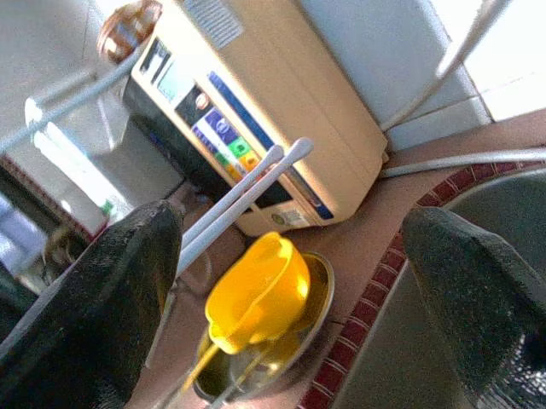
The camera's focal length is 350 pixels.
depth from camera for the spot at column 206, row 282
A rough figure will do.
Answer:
Its depth is about 49 cm.
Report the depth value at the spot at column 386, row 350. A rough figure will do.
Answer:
Its depth is about 28 cm.
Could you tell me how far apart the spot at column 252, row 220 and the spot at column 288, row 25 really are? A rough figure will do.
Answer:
The distance is about 25 cm.
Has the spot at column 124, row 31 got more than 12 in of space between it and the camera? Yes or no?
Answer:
yes
